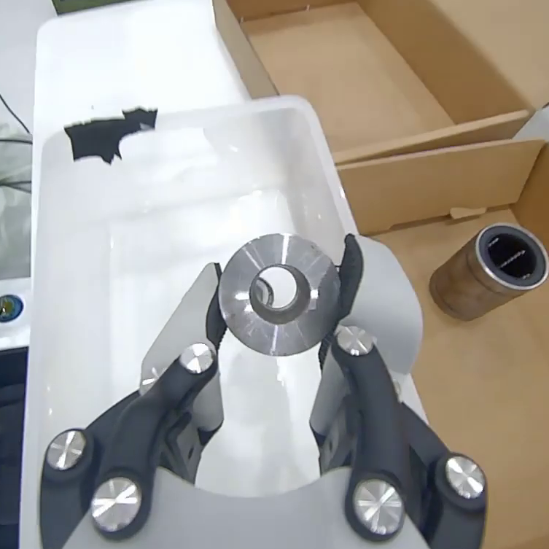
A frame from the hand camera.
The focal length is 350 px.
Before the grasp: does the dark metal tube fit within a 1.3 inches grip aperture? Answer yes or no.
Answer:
no
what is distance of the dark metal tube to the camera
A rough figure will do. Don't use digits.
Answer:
ten inches
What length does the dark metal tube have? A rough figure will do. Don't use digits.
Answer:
three inches
